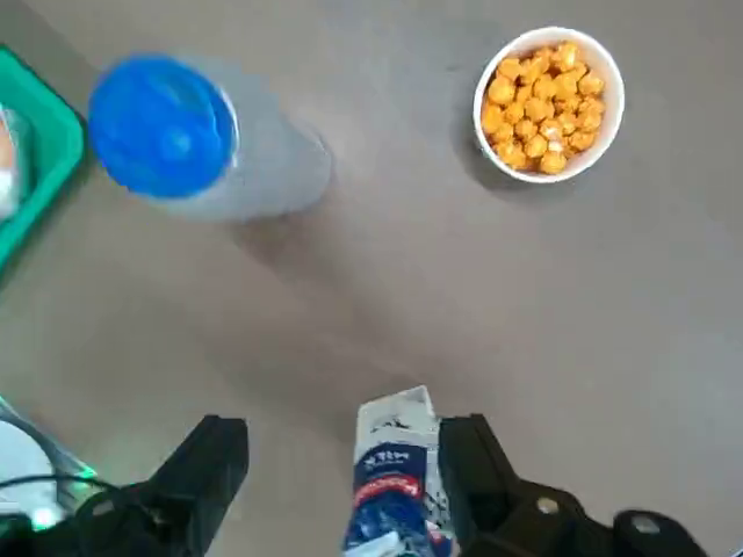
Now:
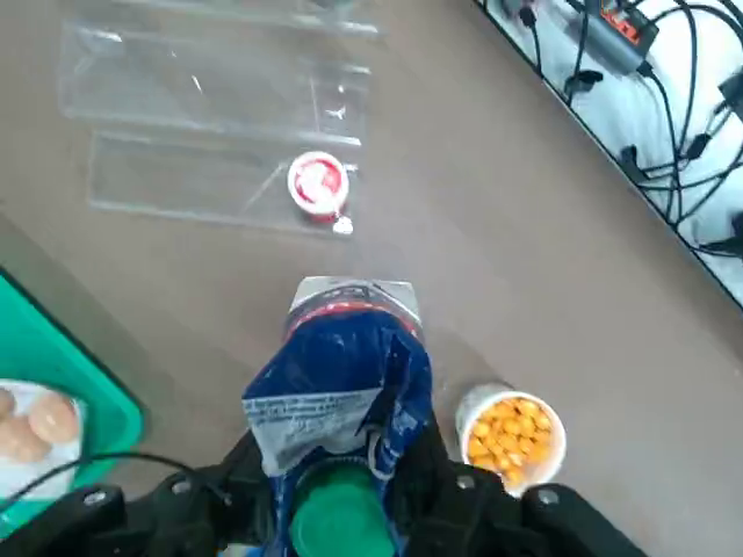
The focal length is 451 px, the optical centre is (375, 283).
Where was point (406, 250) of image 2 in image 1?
out of view
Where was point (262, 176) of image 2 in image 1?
out of view
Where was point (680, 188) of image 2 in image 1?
out of view
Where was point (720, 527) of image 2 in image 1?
out of view
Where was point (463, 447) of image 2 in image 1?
[476, 114]
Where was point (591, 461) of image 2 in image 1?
[663, 176]
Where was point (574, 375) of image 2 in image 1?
[640, 50]
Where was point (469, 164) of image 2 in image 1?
out of view
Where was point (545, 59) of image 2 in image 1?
out of view
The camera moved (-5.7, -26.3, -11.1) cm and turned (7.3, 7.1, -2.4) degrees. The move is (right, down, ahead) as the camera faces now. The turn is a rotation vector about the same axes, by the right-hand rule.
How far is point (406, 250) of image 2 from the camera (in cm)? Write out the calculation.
In image 1: out of view, so can't triangulate
Depth by eye ≈ 53.9 cm
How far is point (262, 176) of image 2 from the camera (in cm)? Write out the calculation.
In image 1: out of view, so can't triangulate
Depth by eye ≈ 52.2 cm
